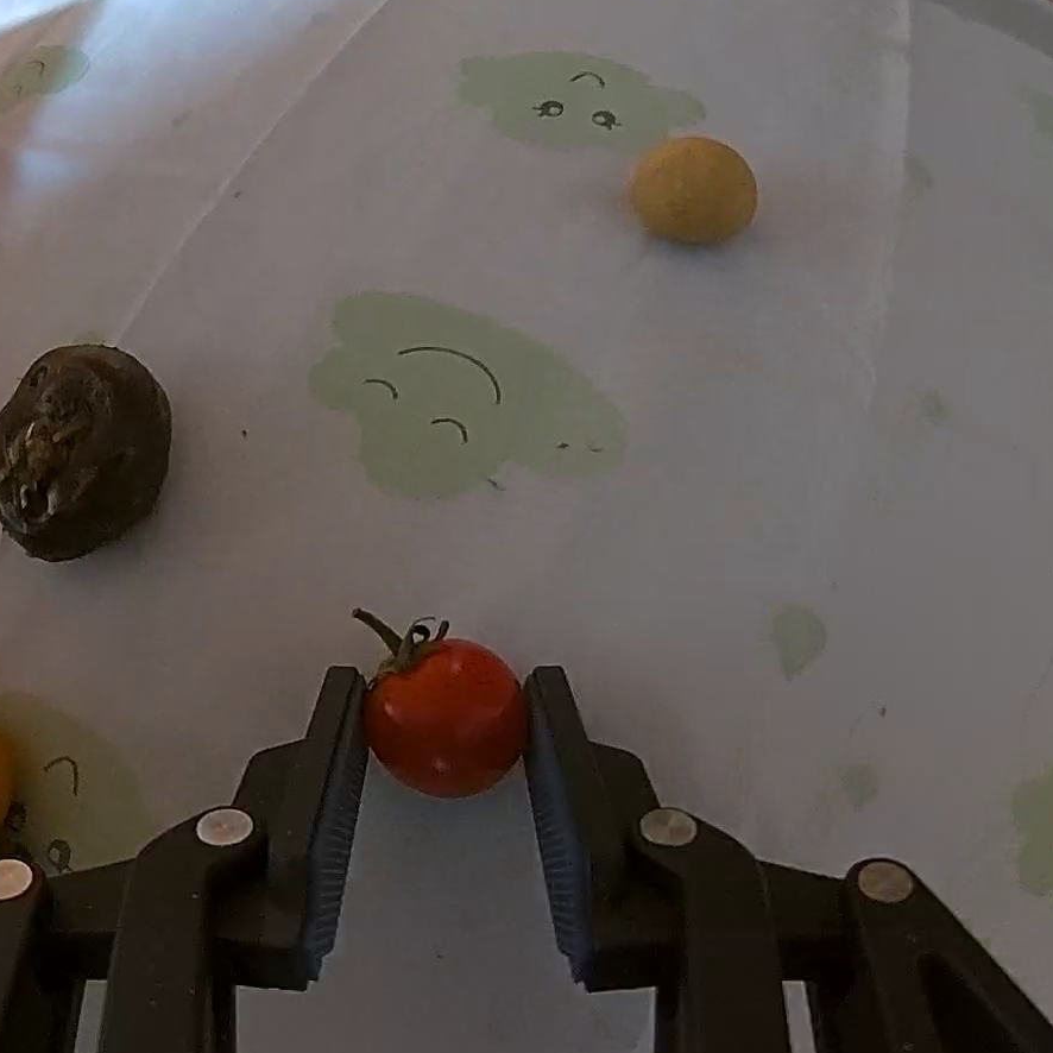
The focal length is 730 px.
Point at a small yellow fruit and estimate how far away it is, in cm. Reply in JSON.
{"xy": [693, 187], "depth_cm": 13.8}
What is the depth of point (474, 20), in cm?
19.0
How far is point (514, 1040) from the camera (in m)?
0.101
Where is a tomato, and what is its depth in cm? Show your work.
Position in the image: (442, 701)
Edges: (437, 626), (451, 798)
Apparent span = sqrt((451 - 437)^2 + (798 - 626)^2) = 173 px
Actual span: about 2.7 cm
Distance from the camera = focal length * actual span / apparent span = 730 * 2.7 / 173 = 11.4 cm
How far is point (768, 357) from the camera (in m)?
0.141
